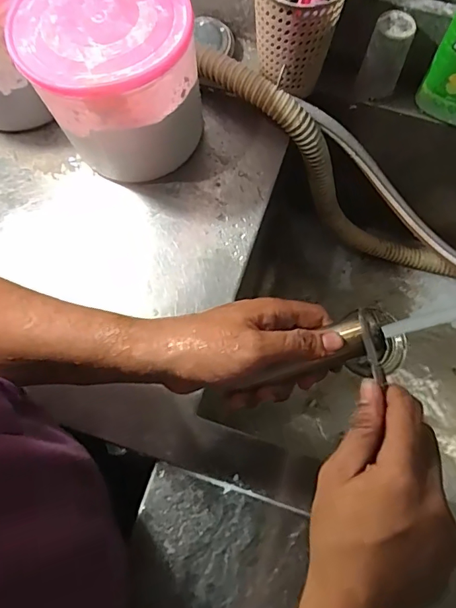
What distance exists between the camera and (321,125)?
52.9 centimetres

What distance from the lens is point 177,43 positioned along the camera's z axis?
37.5 centimetres

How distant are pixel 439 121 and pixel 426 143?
0.047m

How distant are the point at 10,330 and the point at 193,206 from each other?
247 millimetres

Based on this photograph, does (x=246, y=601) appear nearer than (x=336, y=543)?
No

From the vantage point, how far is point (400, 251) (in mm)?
769

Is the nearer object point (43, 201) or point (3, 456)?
point (3, 456)

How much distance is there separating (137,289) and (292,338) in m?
0.231

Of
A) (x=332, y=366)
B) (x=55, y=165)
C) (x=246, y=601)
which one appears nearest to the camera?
(x=332, y=366)

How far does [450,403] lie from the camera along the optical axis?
0.740 meters

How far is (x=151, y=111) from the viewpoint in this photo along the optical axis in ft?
1.349

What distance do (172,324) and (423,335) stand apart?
56.1cm

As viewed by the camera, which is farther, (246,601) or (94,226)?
(94,226)

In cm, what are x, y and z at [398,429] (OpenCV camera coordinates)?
(10.6, 7.6, 29.4)

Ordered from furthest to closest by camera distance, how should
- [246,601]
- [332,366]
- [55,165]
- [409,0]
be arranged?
1. [55,165]
2. [409,0]
3. [246,601]
4. [332,366]

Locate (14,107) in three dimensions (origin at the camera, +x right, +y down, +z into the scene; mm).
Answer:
(-236, -218, 506)

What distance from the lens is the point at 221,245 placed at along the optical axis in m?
0.495

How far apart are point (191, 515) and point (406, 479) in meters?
0.215

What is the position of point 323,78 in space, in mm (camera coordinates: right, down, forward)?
(128, -303, 589)

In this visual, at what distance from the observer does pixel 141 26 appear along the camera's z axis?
38.0 cm

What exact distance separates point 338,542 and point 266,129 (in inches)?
16.52

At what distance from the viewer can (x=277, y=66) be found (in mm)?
487

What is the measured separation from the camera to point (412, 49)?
1.627 ft
